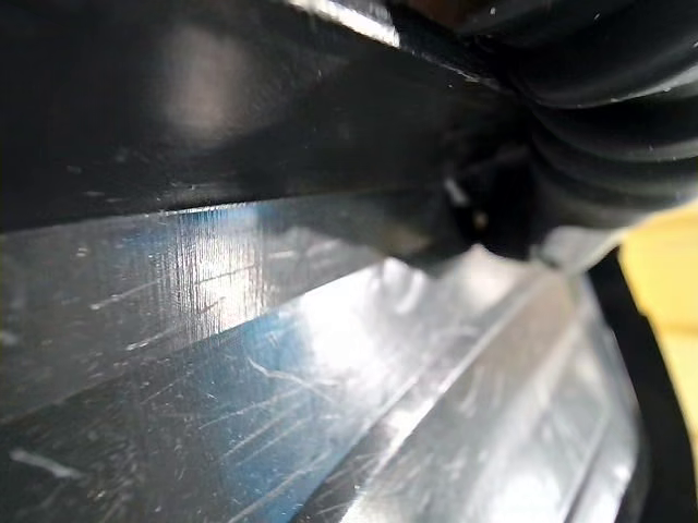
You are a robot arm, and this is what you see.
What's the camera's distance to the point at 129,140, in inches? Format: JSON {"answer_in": 1.4}
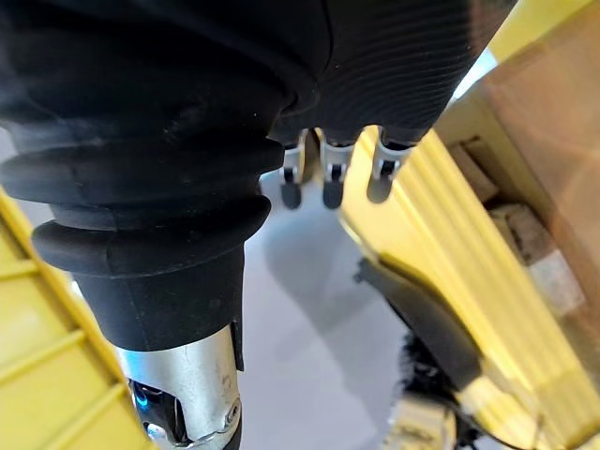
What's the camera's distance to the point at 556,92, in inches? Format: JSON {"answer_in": 16.1}
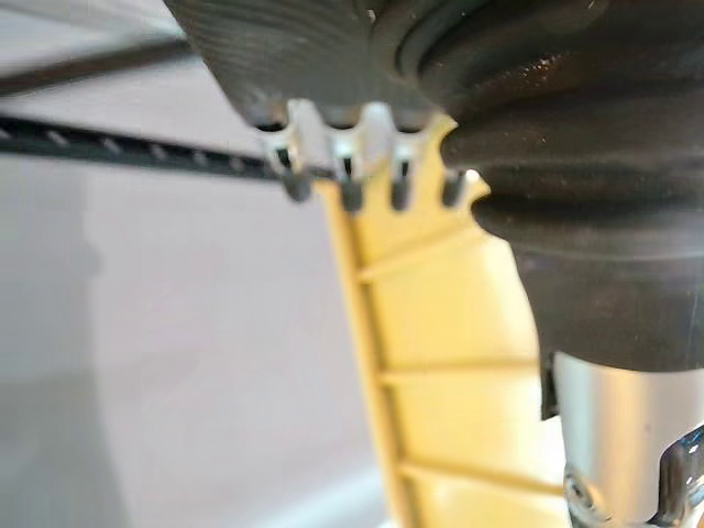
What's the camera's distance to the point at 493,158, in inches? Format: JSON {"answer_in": 2.5}
